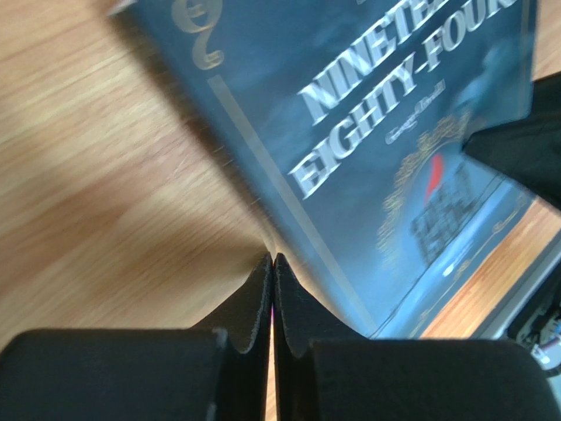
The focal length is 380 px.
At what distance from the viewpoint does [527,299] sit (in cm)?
37.5

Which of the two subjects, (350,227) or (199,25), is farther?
(350,227)

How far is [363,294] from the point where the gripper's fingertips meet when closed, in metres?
0.054

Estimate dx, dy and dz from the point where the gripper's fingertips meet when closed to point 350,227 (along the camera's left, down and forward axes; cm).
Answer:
(-3.2, -1.3, 0.9)

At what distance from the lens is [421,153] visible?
0.165 m

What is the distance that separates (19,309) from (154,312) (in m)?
0.040

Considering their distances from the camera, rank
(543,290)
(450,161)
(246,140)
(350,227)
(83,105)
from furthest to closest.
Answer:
1. (543,290)
2. (450,161)
3. (350,227)
4. (246,140)
5. (83,105)

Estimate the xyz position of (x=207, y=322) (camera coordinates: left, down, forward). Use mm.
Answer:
(16, 24, 81)

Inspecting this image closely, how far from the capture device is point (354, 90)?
0.136 m

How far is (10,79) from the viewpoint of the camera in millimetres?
87

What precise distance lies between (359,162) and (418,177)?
3.7 cm

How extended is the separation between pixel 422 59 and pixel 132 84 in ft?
0.354

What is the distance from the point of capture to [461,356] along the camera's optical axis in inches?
1.30

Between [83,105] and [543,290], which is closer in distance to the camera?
[83,105]

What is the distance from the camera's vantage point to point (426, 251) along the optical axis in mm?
195

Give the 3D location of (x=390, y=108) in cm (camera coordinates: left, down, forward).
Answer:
(-4.2, -3.9, 14.7)

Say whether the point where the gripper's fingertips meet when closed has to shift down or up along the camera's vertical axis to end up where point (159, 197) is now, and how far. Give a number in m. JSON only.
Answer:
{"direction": "up", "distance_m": 0.024}

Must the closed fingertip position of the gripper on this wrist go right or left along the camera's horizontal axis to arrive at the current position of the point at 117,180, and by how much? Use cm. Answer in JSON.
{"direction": "left", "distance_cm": 4.4}

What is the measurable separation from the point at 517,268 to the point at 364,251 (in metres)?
0.241

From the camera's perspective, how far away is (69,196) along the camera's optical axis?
10.2cm

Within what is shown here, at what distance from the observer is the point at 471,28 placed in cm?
15.5

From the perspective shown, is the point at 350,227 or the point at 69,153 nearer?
the point at 69,153

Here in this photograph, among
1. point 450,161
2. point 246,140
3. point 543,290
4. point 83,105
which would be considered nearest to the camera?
point 83,105

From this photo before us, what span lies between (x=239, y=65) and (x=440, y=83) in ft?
0.292

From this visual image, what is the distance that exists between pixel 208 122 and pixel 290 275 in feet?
0.177

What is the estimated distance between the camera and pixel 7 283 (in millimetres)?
99

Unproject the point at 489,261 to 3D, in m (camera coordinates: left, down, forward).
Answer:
(-0.159, 0.039, 0.290)
